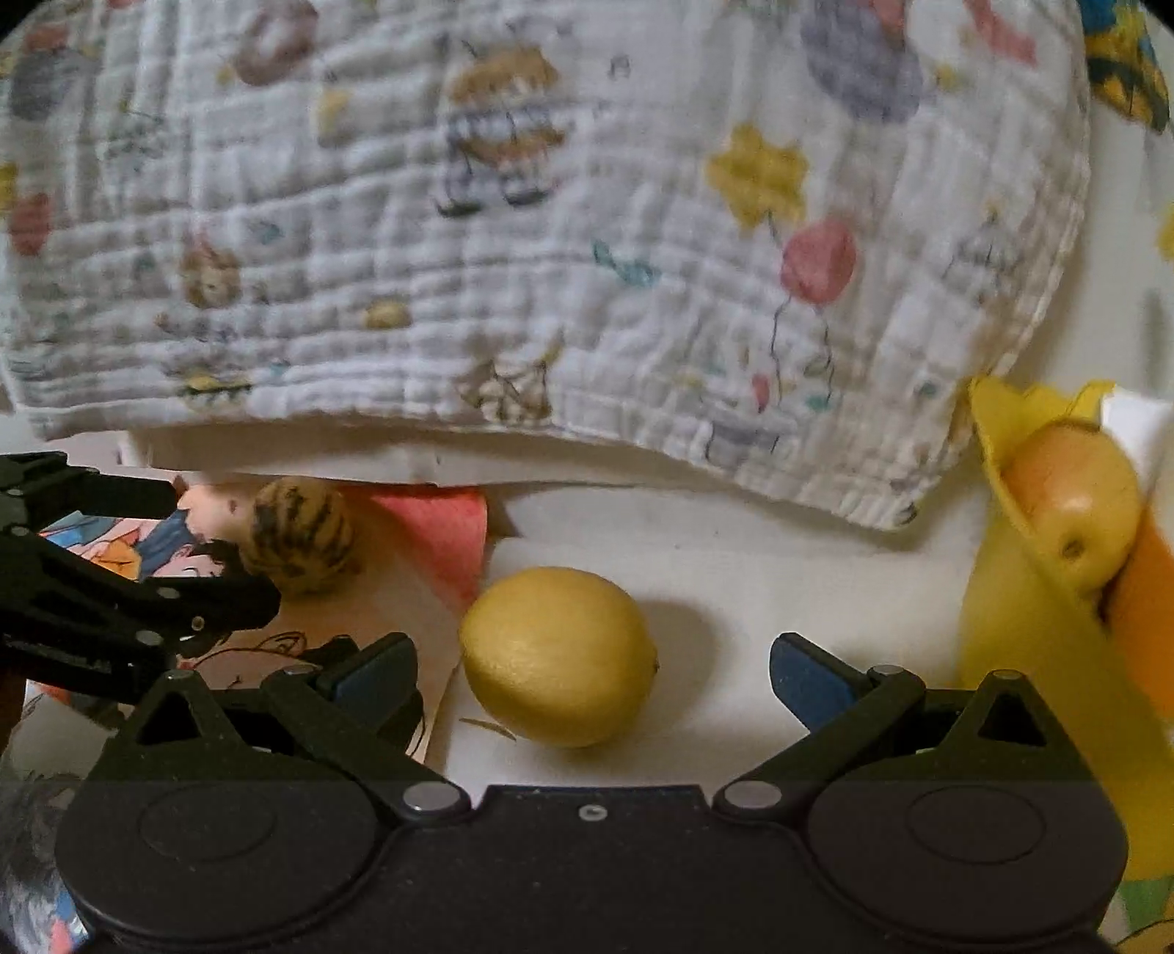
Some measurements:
Question: Kindly provide the distance between the striped fruit seen at (301, 534) and the yellow bowl seen at (1013, 624). (in centimetres)
Answer: around 24.9 cm

Question: Would you mind estimating how wide the yellow lemon seen at (560, 655) is? (in centimetres)
Answer: around 6.1 cm

Question: Estimate the distance between the camera and the yellow bowl seen at (1013, 624). (in centimetres)
Answer: around 12.1 cm

Question: Please compare the striped fruit seen at (301, 534) and the yellow lemon seen at (560, 655) and say which is nearer to the camera.
Answer: the yellow lemon

